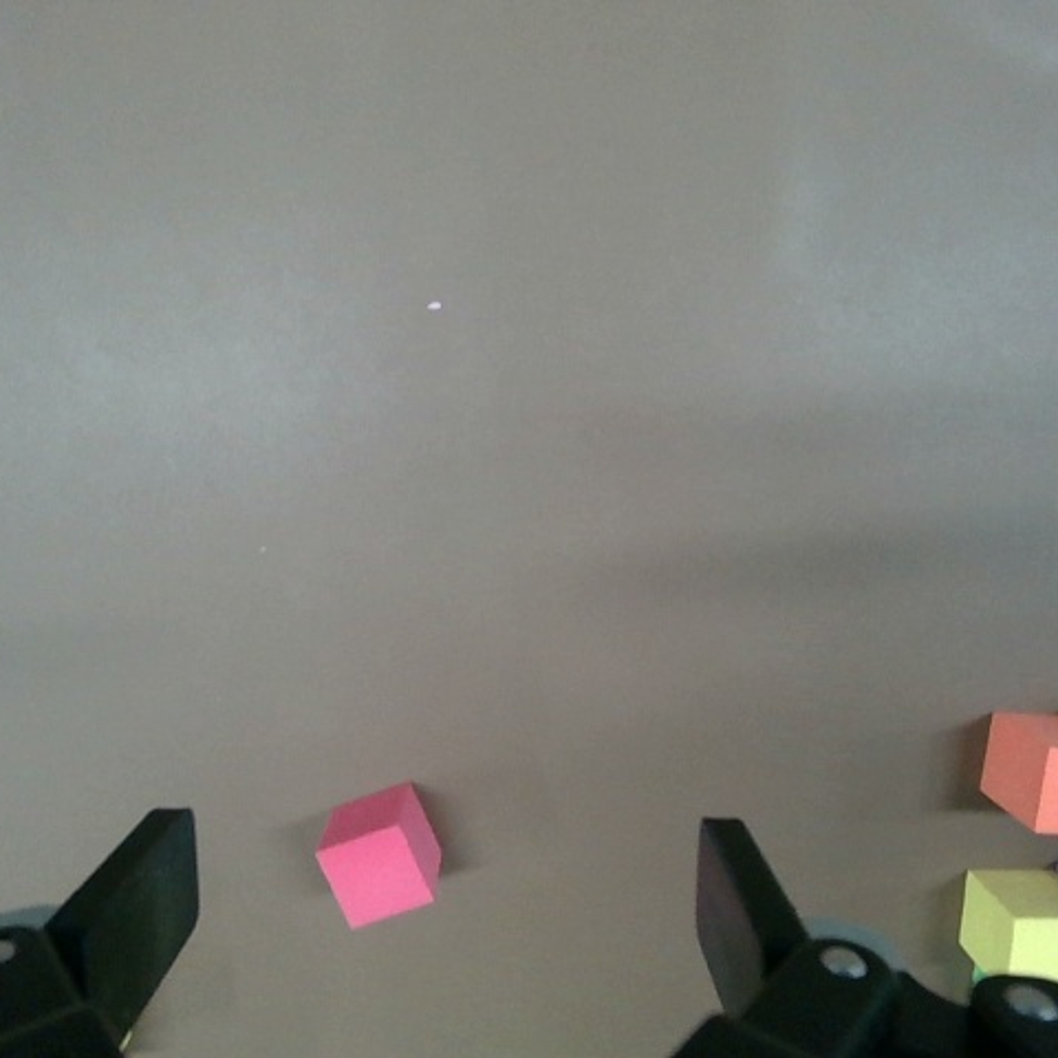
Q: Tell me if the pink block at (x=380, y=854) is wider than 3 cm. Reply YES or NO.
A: YES
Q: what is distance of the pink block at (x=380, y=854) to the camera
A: 551 mm
